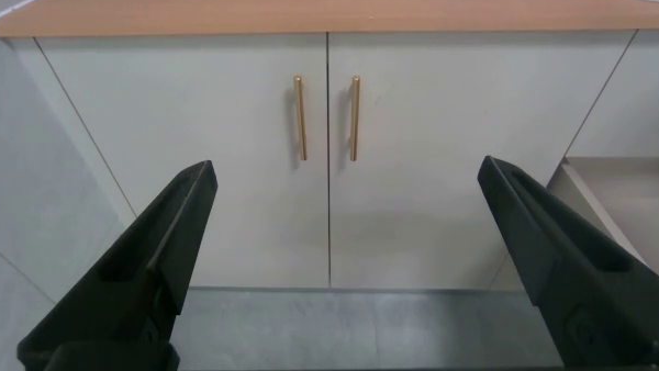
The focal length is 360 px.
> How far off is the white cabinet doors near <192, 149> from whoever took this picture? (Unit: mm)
approx. 613 mm
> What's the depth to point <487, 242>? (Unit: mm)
approx. 794 mm
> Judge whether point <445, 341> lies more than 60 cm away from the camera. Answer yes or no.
yes
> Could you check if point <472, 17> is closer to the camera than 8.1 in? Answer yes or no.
no
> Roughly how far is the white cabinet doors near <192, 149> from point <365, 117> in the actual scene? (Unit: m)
approx. 0.30 m
